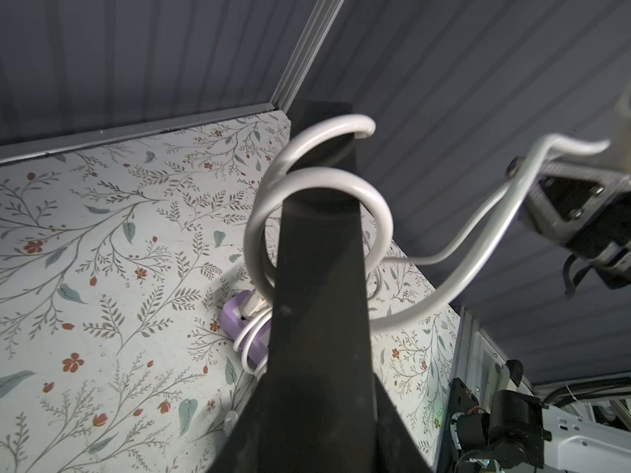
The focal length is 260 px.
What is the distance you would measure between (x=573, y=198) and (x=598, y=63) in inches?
14.87

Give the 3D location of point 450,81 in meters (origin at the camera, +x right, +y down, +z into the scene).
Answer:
(0.269, -0.291, 0.528)

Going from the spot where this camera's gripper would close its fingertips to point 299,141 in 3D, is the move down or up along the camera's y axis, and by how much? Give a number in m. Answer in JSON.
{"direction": "up", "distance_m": 0.086}

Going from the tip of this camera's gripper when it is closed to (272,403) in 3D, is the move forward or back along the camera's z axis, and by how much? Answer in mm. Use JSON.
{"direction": "back", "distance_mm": 27}

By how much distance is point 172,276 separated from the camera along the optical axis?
36.1cm

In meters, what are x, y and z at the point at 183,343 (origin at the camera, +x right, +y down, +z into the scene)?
(-0.163, 0.124, 0.331)

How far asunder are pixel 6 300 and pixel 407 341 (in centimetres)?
58.8

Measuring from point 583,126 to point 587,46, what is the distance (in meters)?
0.12

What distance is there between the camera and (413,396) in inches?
19.05

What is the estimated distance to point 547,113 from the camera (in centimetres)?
47.4

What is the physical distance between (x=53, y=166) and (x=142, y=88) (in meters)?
0.17

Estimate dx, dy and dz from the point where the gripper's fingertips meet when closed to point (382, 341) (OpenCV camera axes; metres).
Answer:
(0.129, 0.139, 0.414)

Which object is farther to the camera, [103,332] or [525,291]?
[525,291]

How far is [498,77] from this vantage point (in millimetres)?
488

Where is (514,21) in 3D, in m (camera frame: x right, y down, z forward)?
(0.339, -0.344, 0.448)

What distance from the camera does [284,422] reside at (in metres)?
0.07

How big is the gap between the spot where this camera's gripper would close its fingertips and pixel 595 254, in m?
0.26

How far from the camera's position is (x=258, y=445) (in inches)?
2.54

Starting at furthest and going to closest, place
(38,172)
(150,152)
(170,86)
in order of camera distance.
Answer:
(170,86) > (150,152) > (38,172)

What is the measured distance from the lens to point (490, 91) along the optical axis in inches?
19.77

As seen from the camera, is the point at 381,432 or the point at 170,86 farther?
the point at 170,86

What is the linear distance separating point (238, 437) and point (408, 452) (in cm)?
4.2

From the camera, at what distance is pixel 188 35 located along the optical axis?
1.363 ft

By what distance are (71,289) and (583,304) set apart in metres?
0.90

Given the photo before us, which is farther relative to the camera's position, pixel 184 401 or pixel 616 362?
pixel 616 362

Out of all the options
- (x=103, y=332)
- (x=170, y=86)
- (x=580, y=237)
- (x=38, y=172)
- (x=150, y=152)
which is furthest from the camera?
(x=170, y=86)

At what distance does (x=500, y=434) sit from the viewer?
398 millimetres
